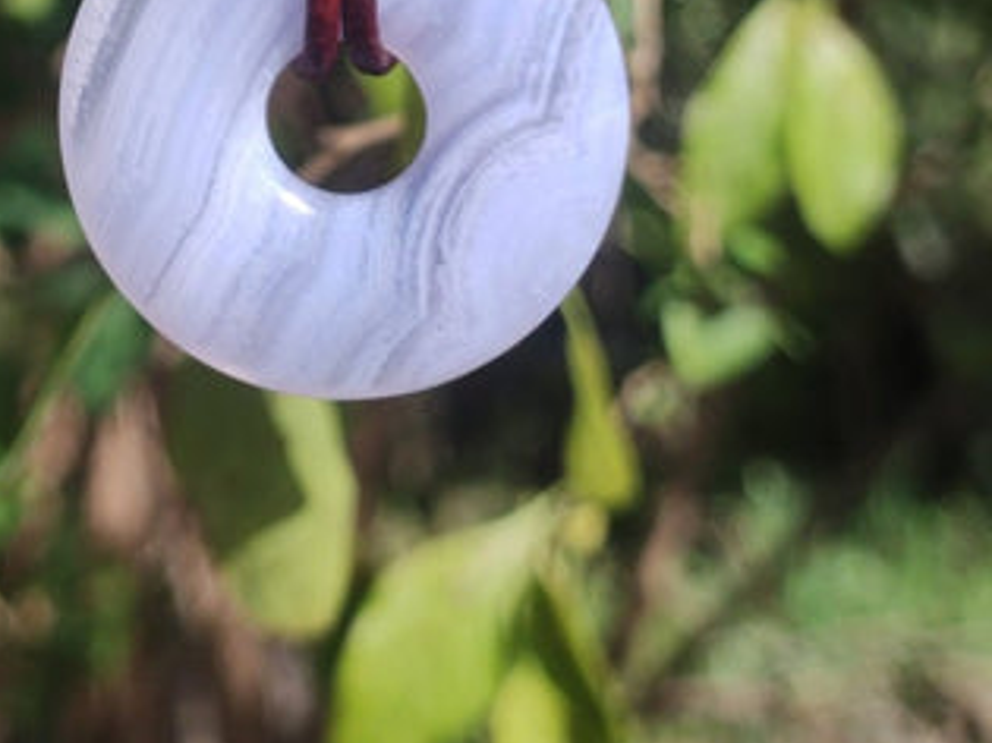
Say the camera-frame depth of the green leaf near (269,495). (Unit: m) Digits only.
0.27

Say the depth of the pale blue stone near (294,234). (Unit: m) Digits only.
0.20

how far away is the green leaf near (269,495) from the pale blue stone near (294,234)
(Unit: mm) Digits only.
76

